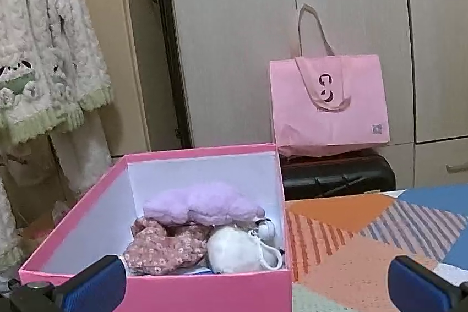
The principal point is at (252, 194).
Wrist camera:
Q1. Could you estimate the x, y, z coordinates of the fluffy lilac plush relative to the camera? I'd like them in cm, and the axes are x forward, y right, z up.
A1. 39.3, -4.1, -3.7

